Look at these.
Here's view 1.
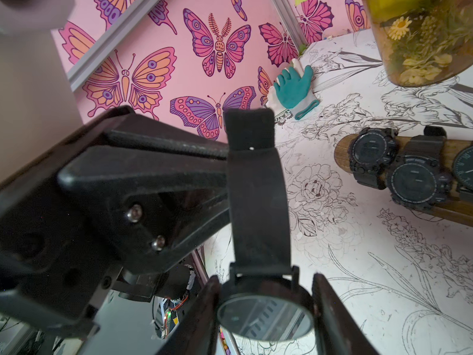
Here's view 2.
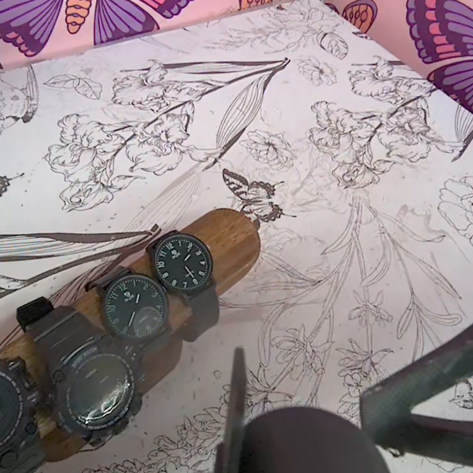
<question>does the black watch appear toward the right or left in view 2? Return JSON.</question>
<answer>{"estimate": "left"}</answer>
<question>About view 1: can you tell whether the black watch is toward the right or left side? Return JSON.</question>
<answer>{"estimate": "right"}</answer>
